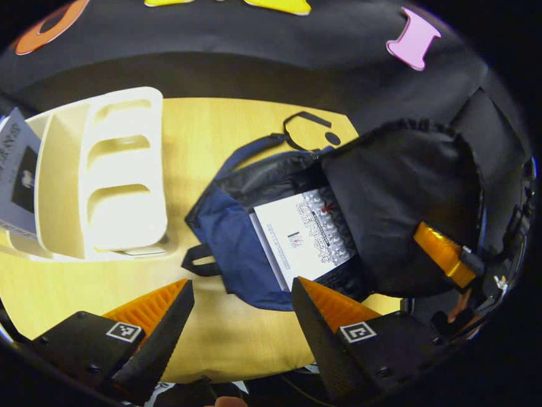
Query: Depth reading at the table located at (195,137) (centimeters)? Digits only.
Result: 40.2
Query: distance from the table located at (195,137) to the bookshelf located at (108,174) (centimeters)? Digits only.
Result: 27.9
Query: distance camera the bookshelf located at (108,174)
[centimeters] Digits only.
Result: 15.8
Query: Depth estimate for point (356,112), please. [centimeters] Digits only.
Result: 57.8
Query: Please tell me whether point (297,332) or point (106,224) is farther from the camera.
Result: point (297,332)
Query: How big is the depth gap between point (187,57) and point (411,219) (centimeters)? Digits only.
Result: 9.7
